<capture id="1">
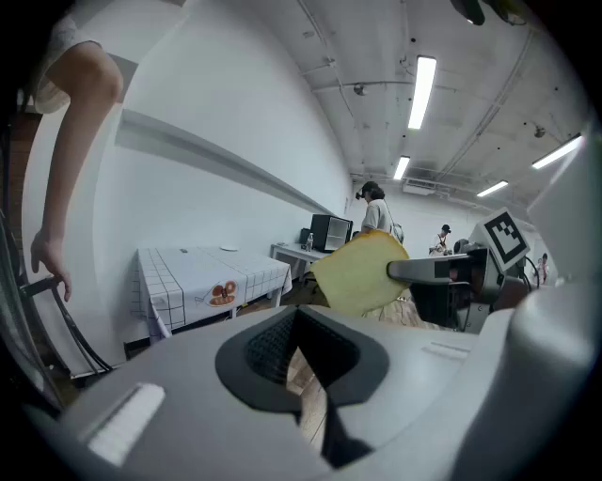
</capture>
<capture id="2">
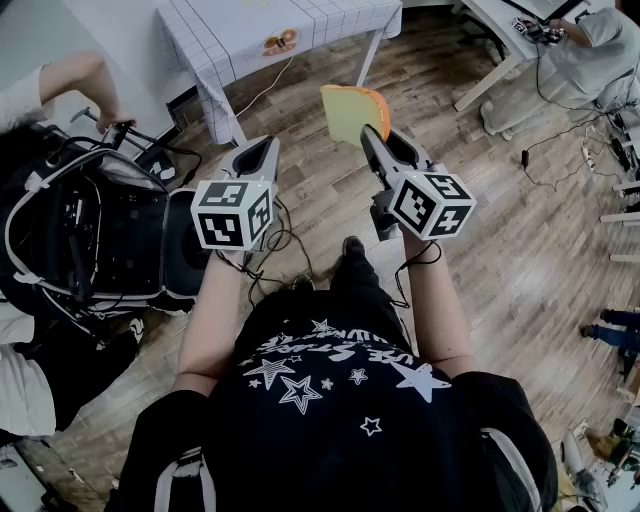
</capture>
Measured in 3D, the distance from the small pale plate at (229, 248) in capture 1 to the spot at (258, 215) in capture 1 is 46 cm.
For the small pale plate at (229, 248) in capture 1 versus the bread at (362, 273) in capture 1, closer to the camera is the bread.
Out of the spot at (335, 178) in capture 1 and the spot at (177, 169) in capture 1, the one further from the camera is the spot at (335, 178) in capture 1.
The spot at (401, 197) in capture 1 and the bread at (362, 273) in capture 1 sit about 573 cm from each other.
